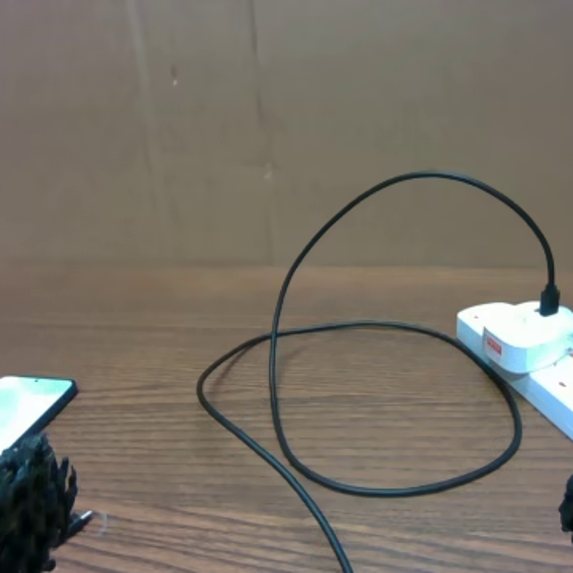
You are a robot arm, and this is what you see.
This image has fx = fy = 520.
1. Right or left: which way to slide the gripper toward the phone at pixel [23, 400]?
Left.
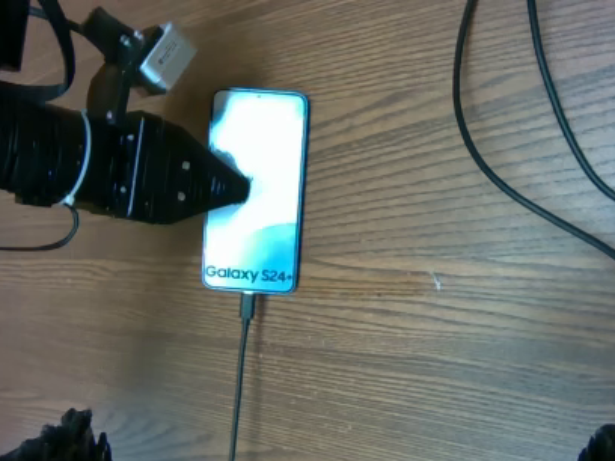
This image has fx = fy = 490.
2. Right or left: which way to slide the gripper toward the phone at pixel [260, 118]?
Left.
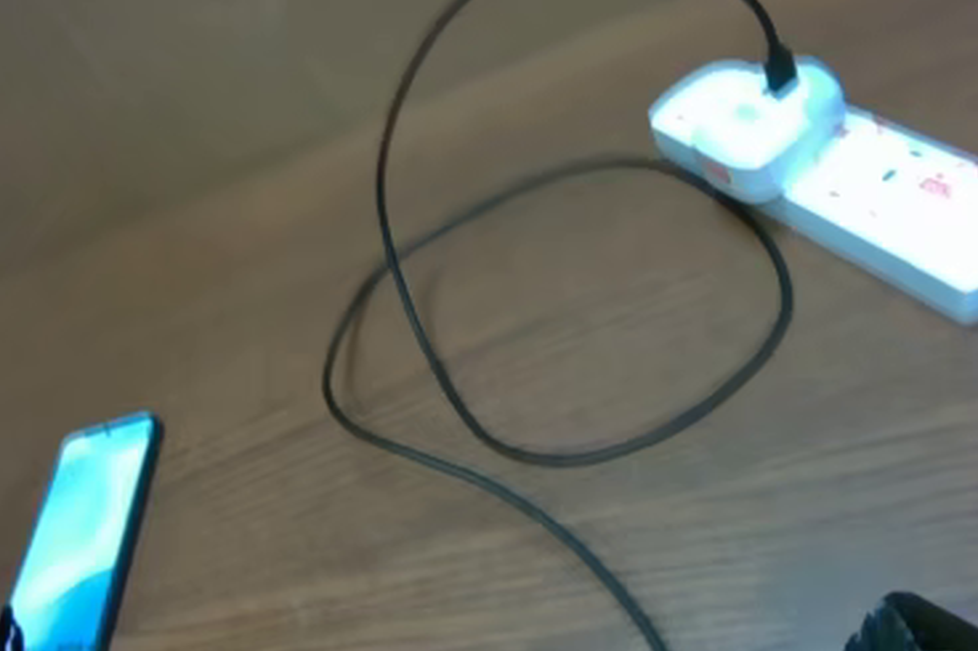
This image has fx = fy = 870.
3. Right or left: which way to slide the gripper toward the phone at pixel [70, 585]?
Left.
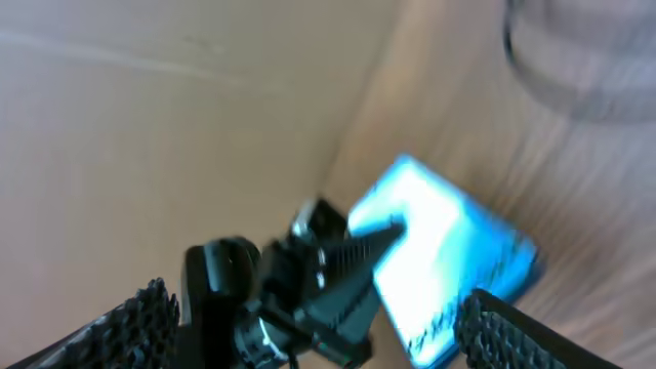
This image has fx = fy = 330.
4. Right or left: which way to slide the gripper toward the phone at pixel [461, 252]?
Right.
